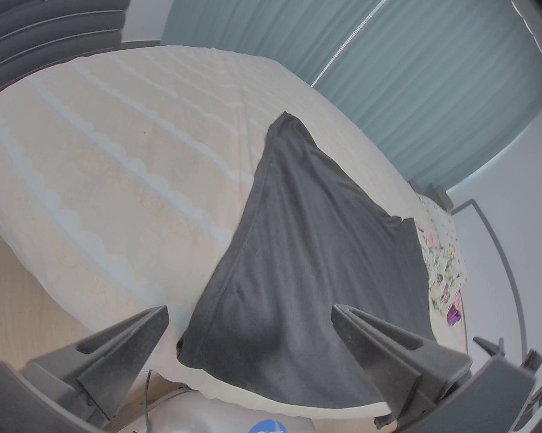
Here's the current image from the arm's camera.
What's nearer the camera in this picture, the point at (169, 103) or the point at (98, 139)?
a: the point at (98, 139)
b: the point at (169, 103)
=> a
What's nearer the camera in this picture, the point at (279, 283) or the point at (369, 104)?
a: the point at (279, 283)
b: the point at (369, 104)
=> a
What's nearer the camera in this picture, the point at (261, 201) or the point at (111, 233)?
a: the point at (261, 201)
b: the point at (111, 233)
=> b
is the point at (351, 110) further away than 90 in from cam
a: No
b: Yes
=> a
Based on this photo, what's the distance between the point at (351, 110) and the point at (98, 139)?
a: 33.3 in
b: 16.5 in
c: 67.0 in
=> c
